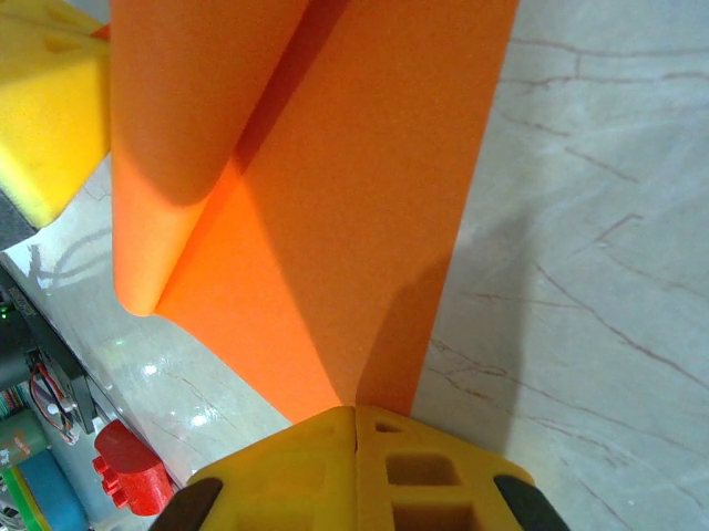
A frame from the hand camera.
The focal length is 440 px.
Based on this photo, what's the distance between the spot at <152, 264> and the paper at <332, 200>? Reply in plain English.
Taking depth into account, the spot at <152, 264> and the paper at <332, 200> are 6.0 centimeters apart.

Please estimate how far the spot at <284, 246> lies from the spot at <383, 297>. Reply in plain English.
From the spot at <284, 246> to the spot at <383, 297> it is 2.5 centimeters.

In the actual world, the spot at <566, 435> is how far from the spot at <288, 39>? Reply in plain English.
The spot at <288, 39> lies at a distance from the spot at <566, 435> of about 6.9 centimeters.

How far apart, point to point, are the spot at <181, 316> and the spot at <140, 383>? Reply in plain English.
The spot at <181, 316> and the spot at <140, 383> are 8.9 centimeters apart.

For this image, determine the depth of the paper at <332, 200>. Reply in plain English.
The paper at <332, 200> appears at a camera distance of 7.4 centimeters.

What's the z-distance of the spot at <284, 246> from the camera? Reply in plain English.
The spot at <284, 246> lies at roughly 8.8 centimeters from the camera.

